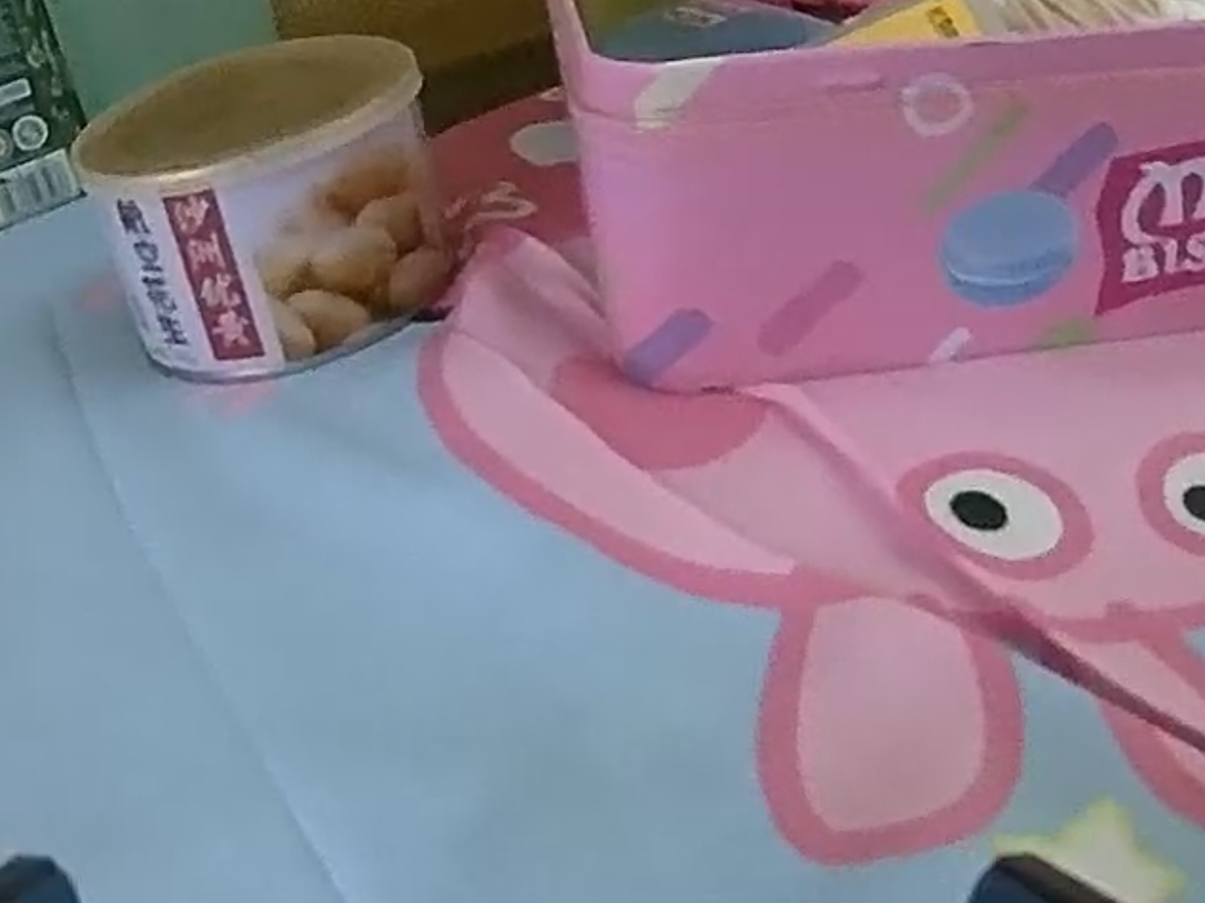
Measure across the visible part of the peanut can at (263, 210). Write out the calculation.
Physical size ≈ 7.6 cm
Edge pixels: (115, 260), (429, 155)
Size in the image = √((429 − 115)² + (260 − 155)²) = 331 px
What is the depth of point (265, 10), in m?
0.469
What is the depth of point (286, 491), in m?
0.276
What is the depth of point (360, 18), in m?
0.530
